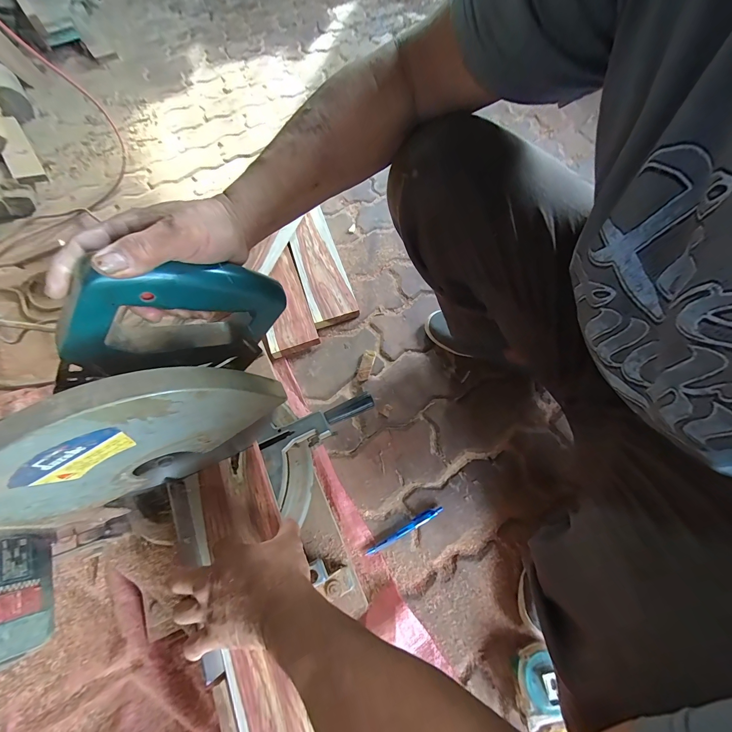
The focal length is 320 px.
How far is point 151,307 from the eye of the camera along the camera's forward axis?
0.281m

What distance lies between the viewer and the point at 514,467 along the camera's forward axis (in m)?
0.561

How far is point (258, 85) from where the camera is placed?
3.566ft

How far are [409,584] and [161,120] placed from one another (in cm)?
142.4

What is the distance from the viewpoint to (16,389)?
0.651m

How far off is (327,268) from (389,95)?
0.446m

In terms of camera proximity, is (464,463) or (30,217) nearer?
(464,463)

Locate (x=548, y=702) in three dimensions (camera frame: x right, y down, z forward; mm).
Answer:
(229, 424, 405)

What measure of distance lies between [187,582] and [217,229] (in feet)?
1.155

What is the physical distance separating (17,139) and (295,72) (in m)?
0.857

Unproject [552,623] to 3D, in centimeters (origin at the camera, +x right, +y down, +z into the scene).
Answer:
(11.9, 16.4, 20.5)

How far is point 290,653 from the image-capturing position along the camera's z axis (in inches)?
10.05

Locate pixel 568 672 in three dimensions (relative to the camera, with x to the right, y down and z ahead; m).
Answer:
(0.110, 0.166, 0.175)

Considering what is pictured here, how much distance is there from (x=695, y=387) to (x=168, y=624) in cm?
64.8

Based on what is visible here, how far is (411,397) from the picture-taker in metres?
0.622

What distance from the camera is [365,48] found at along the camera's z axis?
4.004ft

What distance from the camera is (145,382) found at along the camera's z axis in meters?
0.240

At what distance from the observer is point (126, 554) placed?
423 mm

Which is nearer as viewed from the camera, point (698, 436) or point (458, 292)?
point (698, 436)

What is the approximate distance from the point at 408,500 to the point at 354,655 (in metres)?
0.331

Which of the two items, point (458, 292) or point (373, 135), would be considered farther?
point (458, 292)

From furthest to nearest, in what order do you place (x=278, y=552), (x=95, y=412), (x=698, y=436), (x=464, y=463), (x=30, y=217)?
(x=30, y=217) > (x=464, y=463) > (x=278, y=552) > (x=95, y=412) > (x=698, y=436)

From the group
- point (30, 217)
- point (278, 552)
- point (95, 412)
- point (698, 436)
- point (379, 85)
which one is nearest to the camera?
point (698, 436)
